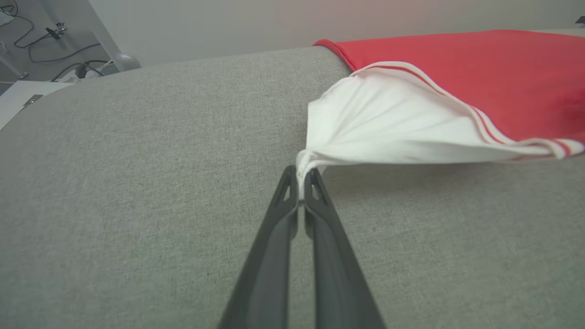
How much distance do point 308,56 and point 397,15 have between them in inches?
13.97

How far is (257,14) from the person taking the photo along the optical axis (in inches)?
16.99

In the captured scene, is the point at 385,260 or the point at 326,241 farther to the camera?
the point at 385,260

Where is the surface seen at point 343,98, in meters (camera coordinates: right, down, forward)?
(0.036, -0.041, 0.156)

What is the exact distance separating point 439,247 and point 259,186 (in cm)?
12.3

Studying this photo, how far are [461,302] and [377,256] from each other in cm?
5.2

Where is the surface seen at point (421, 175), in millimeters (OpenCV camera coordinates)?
(96, 13, 164)

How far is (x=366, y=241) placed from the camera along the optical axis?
5.50 inches

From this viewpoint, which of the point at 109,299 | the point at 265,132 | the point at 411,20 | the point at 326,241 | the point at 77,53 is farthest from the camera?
the point at 77,53

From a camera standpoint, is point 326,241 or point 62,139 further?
point 62,139

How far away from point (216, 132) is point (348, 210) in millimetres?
122

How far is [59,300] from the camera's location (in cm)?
12.4

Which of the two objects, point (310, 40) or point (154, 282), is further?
point (310, 40)

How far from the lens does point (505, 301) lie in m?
0.12

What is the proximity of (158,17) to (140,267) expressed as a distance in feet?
1.51

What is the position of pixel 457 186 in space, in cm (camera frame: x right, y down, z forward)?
(12.0, 2.1, 15.9)

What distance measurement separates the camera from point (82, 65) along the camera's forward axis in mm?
757

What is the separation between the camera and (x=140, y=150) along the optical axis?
180 millimetres

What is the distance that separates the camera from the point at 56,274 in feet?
0.43

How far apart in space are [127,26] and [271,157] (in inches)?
18.15

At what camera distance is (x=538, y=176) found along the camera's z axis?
16.4 cm

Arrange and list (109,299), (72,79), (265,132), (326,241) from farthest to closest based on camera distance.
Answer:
(72,79), (265,132), (109,299), (326,241)

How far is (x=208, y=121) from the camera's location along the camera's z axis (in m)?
0.20
